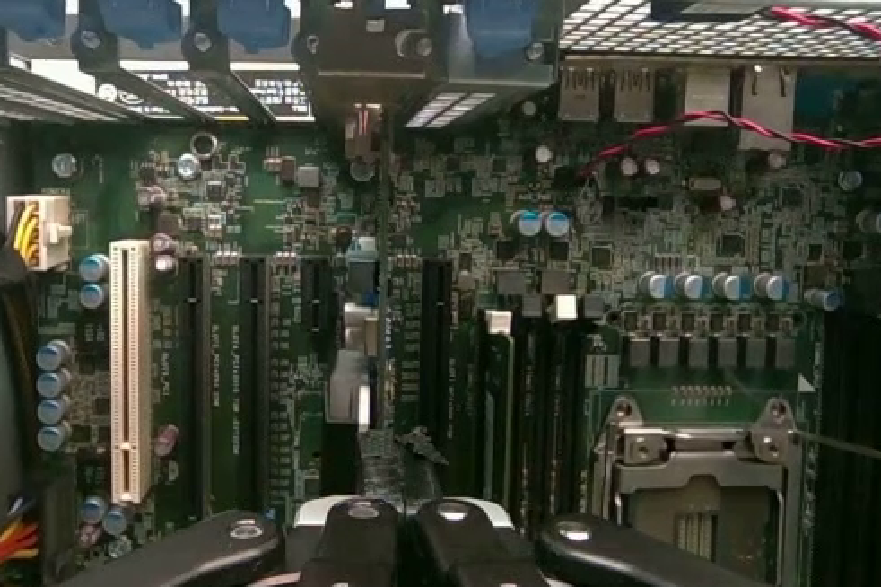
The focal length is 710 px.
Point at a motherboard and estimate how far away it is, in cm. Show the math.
Location: (575, 329)
Edge pixels: (40, 314), (822, 332)
Size in the image = sqrt((822 - 40)^2 + (332 - 314)^2) = 782 px
Actual size ≈ 27.2 cm
Depth = focal length * actual size / size in the image = 710 * 27.2 / 782 = 24.7 cm
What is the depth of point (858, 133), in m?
0.244
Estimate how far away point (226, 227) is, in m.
0.239
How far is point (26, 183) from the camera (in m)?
0.236
